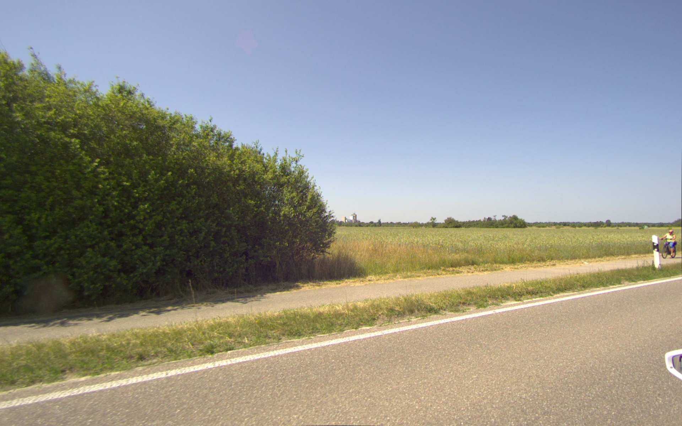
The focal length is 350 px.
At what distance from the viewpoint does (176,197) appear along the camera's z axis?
29.7 feet

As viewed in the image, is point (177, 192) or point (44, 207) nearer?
point (44, 207)

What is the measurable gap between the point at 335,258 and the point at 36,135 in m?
8.65

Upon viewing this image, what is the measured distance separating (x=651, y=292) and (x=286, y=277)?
30.6 ft

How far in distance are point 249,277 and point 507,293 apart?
290 inches

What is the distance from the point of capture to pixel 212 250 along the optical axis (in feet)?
32.7

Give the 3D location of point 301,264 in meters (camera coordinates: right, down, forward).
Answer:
(-1.42, 1.61, 11.91)

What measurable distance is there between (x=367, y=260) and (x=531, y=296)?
24.1 ft

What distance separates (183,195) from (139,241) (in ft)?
4.93

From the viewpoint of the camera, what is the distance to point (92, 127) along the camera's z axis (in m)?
8.19

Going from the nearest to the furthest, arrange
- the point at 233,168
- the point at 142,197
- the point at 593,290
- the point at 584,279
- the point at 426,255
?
the point at 593,290 → the point at 584,279 → the point at 142,197 → the point at 233,168 → the point at 426,255

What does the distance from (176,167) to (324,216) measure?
5.55m

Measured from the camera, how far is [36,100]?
7.99m

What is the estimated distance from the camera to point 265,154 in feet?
46.3

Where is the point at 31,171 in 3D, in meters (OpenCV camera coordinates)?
(-6.70, -0.90, 7.49)

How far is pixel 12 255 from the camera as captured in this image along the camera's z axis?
735 centimetres

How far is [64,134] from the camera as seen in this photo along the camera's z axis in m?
7.96

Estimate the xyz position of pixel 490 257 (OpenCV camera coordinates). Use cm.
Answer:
(708, 194, 1685)

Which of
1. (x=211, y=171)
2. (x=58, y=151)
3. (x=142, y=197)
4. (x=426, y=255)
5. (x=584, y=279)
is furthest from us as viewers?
(x=426, y=255)

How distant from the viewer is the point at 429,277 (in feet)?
39.8

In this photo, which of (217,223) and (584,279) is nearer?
(584,279)

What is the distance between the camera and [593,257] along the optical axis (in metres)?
19.2

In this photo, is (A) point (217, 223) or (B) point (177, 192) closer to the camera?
(B) point (177, 192)
